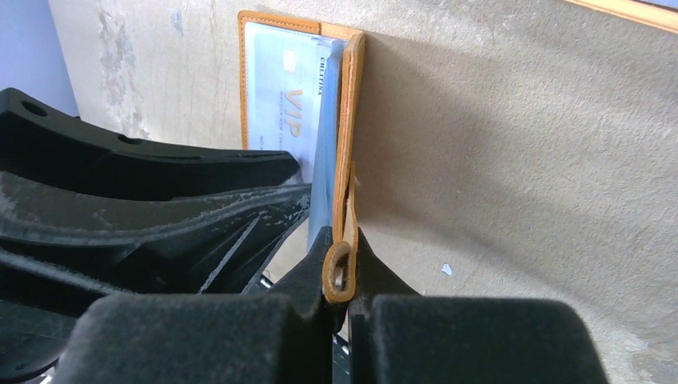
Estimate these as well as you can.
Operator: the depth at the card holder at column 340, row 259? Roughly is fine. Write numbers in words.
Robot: Four inches
